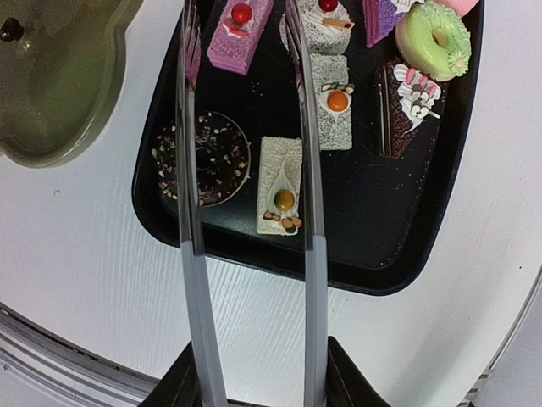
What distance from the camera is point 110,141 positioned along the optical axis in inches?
8.46

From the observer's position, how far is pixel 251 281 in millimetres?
239

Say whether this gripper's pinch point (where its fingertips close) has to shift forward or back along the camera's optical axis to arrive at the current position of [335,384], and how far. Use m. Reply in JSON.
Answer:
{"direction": "back", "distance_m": 0.024}

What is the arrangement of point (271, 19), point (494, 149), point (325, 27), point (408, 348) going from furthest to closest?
point (408, 348), point (494, 149), point (271, 19), point (325, 27)

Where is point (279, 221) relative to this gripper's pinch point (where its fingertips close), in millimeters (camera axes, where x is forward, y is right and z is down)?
(94, 10, -41)

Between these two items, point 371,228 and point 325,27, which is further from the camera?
point 371,228

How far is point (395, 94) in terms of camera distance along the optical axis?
0.597ft

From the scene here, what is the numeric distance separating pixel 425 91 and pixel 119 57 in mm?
234

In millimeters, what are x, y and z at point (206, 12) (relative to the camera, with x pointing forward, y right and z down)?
(193, -47, -152)

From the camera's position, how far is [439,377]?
0.891 feet

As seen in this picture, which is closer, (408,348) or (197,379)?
(197,379)

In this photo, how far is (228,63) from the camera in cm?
18.4

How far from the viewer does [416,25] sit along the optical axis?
0.173 metres

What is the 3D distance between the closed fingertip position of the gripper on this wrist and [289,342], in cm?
17.8

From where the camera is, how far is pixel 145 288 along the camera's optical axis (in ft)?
0.786

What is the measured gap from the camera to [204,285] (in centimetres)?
8.6

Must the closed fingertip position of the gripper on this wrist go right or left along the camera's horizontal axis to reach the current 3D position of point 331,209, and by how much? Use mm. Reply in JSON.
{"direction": "right", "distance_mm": 54}

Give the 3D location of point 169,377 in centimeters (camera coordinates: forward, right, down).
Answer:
(6.7, -2.6, 4.8)

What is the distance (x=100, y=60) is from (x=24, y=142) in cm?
10.7

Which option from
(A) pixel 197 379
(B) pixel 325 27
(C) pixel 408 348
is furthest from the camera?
(C) pixel 408 348

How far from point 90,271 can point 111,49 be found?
0.649 ft

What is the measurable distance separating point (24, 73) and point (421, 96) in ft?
1.130

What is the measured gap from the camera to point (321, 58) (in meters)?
0.174

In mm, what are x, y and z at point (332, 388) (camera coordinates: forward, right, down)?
(72, 20, 54)

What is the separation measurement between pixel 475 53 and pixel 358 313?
0.841 feet

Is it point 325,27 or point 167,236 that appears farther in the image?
point 167,236
